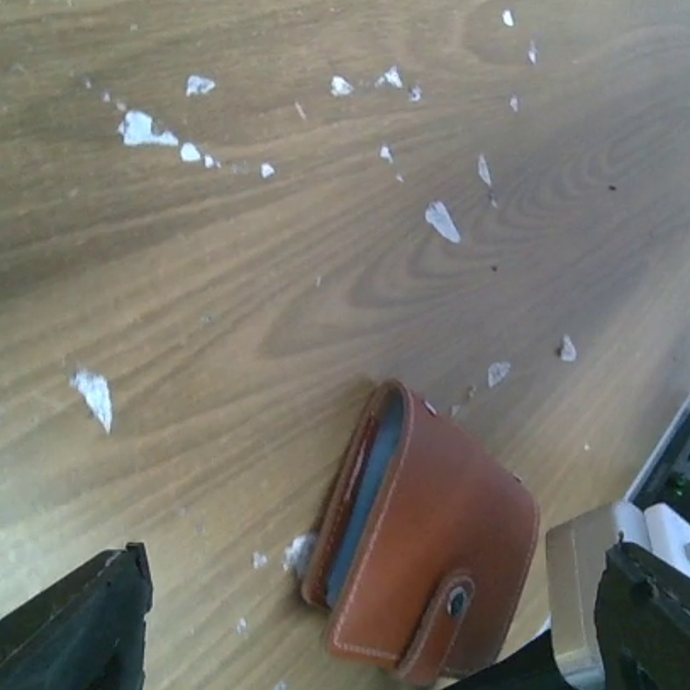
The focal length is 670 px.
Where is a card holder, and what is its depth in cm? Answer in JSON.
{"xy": [428, 555], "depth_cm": 20.8}
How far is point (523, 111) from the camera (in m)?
0.271
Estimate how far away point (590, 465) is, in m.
0.354
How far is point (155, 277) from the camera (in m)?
0.150
